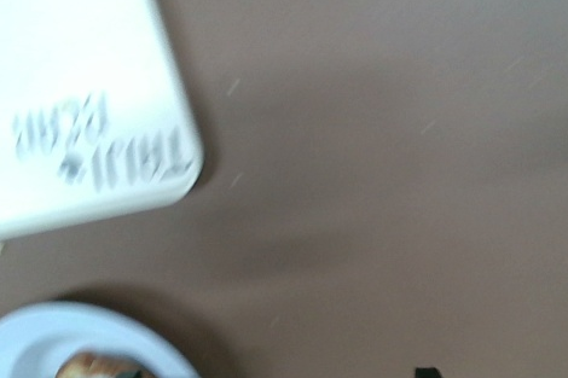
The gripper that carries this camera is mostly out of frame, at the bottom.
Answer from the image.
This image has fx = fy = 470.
Tell me the horizontal and vertical moves to align the end effector with the cream bear-printed tray at pixel x=32, y=74. Round it.
19 cm to the left and 13 cm up
How far into the scene is the cream bear-printed tray at pixel x=32, y=74, counting from the camera? Round it.
33 cm
Left or right of the claw is the plate at pixel x=9, y=356?
left
50 cm forward along the gripper axis — would that still leave it short of the plate at pixel x=9, y=356?
no
